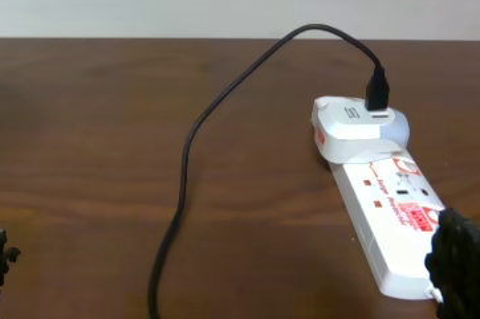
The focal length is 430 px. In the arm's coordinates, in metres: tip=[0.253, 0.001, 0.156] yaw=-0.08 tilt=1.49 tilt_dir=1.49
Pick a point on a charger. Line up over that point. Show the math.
Charger: at (184, 163)
Going straight down, the gripper lands: below the image
Error right in the image ≈ -0.021 m
Error up in the image ≈ 0.234 m
Image right, in the arm's axes = (cos(yaw), sin(yaw)) = (cos(-0.08), sin(-0.08)) = (0.997, -0.080)
Image up, in the arm's axes = (-sin(yaw), cos(yaw)) = (0.080, 0.997)
Move = error right * image right + error up * image up = -0.021 * (0.997, -0.080) + 0.234 * (0.080, 0.997) = (-0.002, 0.235) m
New position = tip + move = (0.253, 0.001) + (-0.002, 0.235) = (0.251, 0.236) m
Length of the move = sqrt((-0.002)^2 + 0.235^2) = 0.235 m
Lined up before moving (within 0.02 m)? 0.235 >= 0.02, so no
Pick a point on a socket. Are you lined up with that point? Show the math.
Socket: at (389, 209)
Going straight down, the gripper lands: below the image
Error right in the image ≈ 0.126 m
Error up in the image ≈ 0.160 m
Image right, in the arm's axes = (cos(yaw), sin(yaw)) = (cos(-0.08), sin(-0.08)) = (0.997, -0.080)
Image up, in the arm's axes = (-sin(yaw), cos(yaw)) = (0.080, 0.997)
Move = error right * image right + error up * image up = 0.126 * (0.997, -0.080) + 0.160 * (0.080, 0.997) = (0.138, 0.149) m
New position = tip + move = (0.253, 0.001) + (0.138, 0.149) = (0.391, 0.150) m
Length of the move = sqrt(0.138^2 + 0.149^2) = 0.203 m
Lined up (within 0.02 m)? 0.203 >= 0.02, so no
